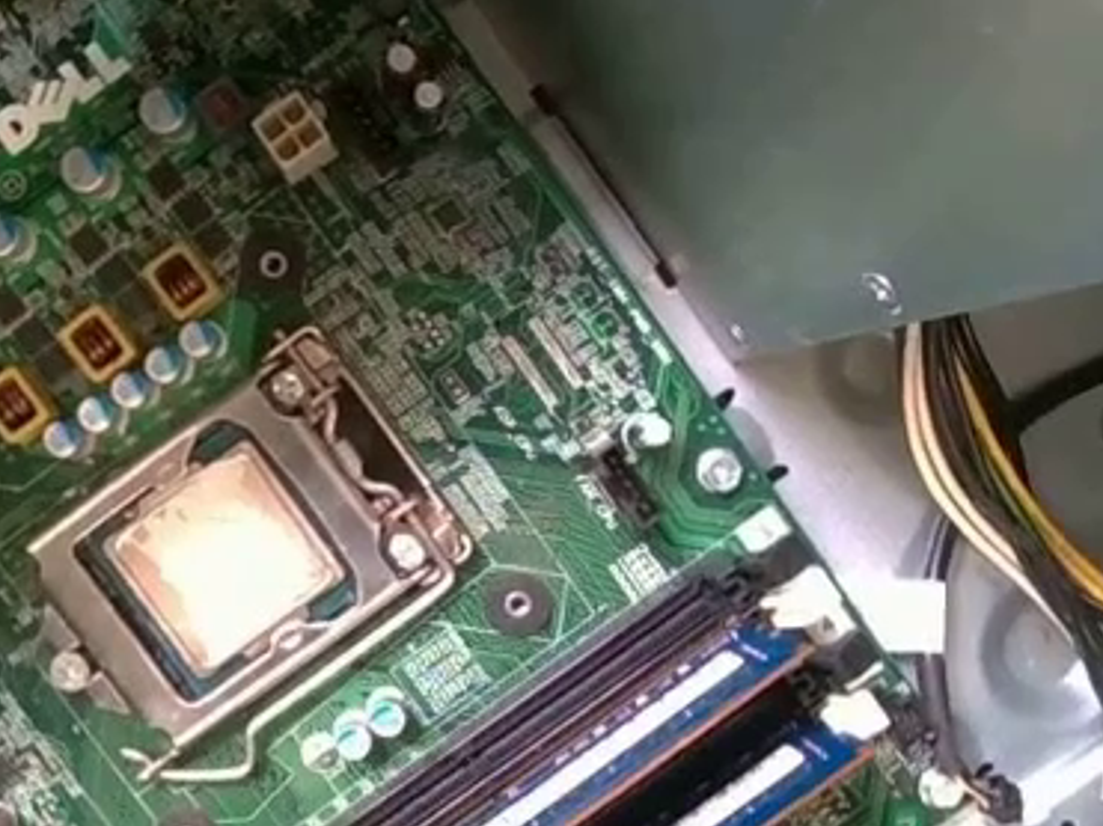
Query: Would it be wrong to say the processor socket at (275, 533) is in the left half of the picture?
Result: no
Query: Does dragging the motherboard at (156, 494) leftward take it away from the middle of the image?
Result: yes
